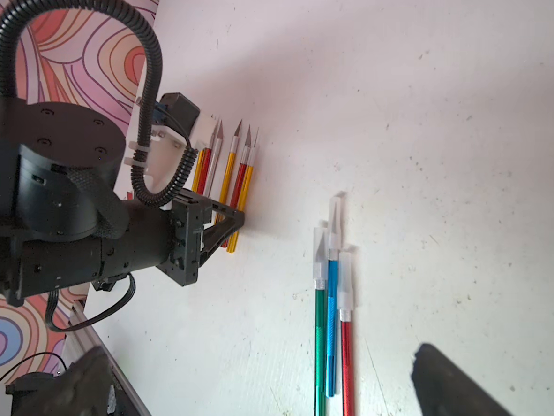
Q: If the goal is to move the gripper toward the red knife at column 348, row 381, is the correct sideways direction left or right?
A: right
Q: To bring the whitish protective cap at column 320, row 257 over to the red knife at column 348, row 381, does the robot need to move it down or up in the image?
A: down
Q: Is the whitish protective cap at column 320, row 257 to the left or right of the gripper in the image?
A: right
